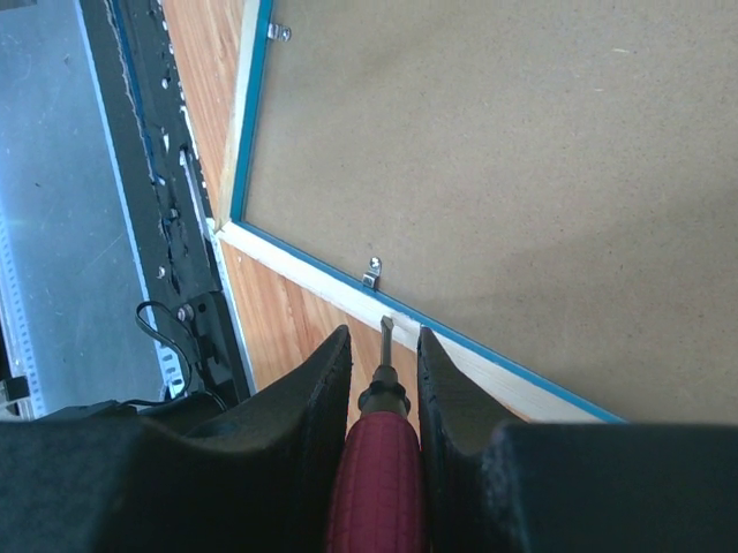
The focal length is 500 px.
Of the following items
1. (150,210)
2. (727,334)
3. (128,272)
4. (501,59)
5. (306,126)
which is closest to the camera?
(727,334)

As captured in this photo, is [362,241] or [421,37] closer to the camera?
[421,37]

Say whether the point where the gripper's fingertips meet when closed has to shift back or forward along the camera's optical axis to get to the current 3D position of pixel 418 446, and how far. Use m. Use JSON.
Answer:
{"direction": "back", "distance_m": 0.045}

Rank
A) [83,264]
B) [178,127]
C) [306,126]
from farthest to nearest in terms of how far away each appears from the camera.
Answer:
[83,264], [178,127], [306,126]

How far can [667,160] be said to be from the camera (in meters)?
0.168

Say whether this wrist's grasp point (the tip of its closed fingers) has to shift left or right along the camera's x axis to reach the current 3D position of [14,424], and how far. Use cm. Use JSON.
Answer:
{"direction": "left", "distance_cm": 3.0}

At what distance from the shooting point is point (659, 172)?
17.0 cm

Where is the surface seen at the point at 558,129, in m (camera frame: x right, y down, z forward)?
(0.076, -0.059, 0.193)

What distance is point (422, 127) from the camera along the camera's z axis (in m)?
0.236

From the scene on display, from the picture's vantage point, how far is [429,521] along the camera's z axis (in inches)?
3.59

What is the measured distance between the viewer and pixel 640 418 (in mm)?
182

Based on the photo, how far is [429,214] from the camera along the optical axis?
0.778 feet

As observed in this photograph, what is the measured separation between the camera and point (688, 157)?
16.3cm

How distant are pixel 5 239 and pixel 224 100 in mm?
525

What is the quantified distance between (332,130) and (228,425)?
221 millimetres

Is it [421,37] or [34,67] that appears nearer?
[421,37]

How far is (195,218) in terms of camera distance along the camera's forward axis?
38.5 cm

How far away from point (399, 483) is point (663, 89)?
162 millimetres

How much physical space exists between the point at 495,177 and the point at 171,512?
0.193 metres

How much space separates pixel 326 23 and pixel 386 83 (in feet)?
0.189

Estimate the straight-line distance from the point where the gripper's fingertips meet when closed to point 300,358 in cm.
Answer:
18.0

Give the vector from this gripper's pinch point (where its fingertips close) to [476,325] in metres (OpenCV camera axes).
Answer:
(0.045, 0.004, 0.076)

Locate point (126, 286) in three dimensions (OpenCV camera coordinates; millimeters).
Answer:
(-220, 9, 467)

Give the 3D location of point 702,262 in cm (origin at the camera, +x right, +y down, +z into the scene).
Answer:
(11.6, -0.5, 16.3)

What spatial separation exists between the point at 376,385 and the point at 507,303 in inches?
4.05

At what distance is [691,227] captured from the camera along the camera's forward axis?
16.5cm

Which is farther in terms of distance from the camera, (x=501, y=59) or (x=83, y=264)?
(x=83, y=264)
